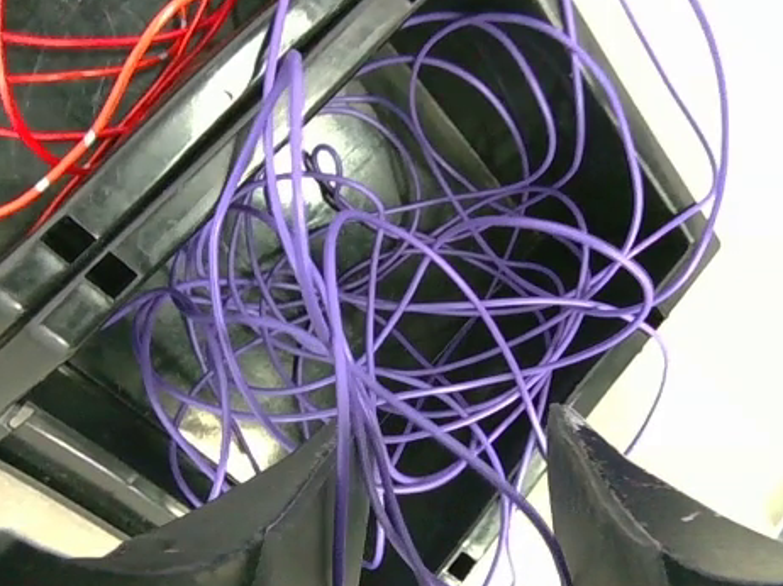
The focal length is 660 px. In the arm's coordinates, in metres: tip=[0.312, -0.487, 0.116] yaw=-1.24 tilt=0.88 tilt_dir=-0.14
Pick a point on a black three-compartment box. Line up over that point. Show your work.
Black three-compartment box: at (31, 383)
Spot straight below the gripper: (336, 368)
Offset right in the image: about -0.083 m
Offset up in the image: about 0.013 m (measured in the arm's xy plane; from this camera angle, the point appears below the landing spot)
Image right, in the arm's axes = (cos(yaw), sin(yaw)) = (cos(-1.24), sin(-1.24)) = (0.325, -0.946)
Image up, in the arm's axes = (-sin(yaw), cos(yaw)) = (0.946, 0.325)
Move = offset right * image right + offset up * image up = -0.083 * (0.325, -0.946) + 0.013 * (0.946, 0.325) = (-0.015, 0.083) m
New position = tip + move = (0.312, -0.487) + (-0.015, 0.083) = (0.297, -0.404) m
Length of the move = sqrt((-0.015)^2 + 0.083^2) = 0.084 m
Lined up before the move (within 0.02 m)? 0.084 >= 0.02, so no
